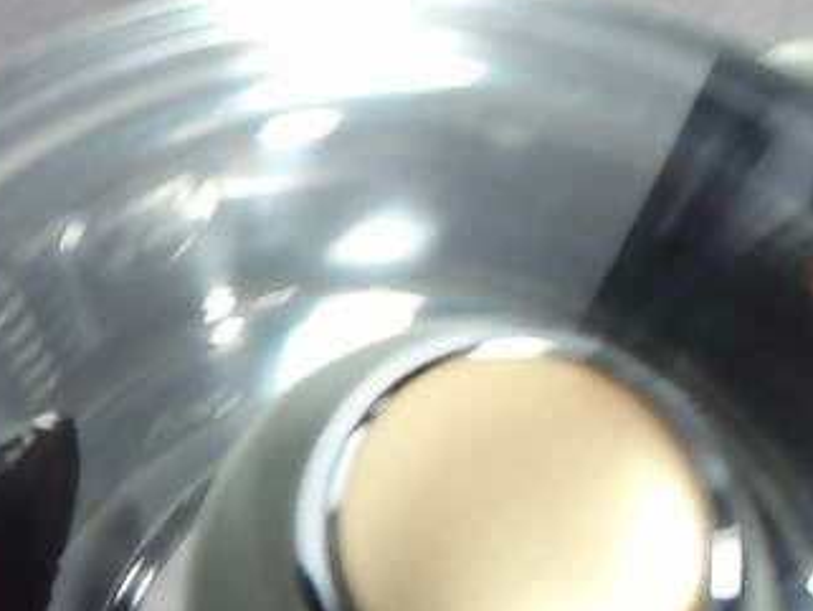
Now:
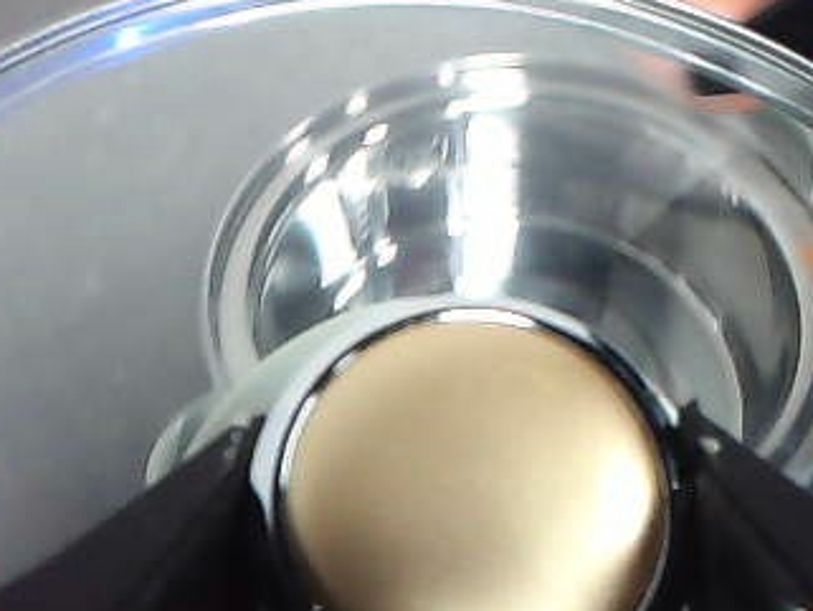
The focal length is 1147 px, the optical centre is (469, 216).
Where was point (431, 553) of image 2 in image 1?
moved
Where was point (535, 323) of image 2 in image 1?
moved
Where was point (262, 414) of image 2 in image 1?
moved
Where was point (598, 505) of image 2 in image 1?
moved
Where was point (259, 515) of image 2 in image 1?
on the gripper
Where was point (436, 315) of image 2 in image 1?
moved
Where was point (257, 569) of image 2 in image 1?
on the gripper
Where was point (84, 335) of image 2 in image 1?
out of view
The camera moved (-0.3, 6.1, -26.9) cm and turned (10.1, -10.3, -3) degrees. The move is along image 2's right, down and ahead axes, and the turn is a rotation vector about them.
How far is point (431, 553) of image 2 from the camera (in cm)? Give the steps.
Match in image 1: it moved, so can't triangulate
Estimated depth ≈ 10.4 cm
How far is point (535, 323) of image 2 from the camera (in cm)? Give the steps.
Match in image 1: it moved, so can't triangulate
Estimated depth ≈ 11.6 cm
